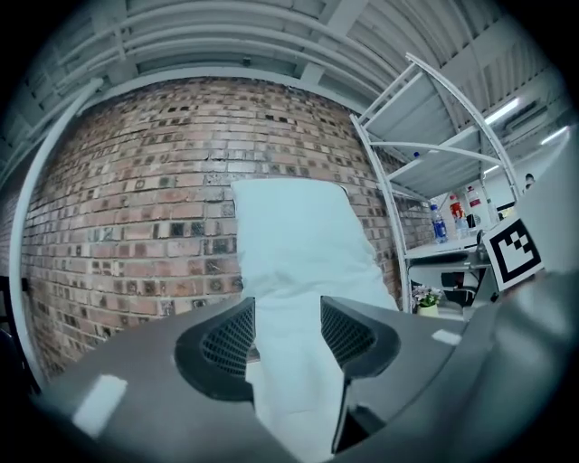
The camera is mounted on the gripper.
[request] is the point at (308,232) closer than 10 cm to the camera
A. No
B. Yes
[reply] A
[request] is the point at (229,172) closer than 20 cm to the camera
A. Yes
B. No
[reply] B
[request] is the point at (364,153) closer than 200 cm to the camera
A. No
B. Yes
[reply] B
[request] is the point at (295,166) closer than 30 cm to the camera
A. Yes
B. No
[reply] B
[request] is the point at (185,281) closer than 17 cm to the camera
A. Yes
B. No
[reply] B
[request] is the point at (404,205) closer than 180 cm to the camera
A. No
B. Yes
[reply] B
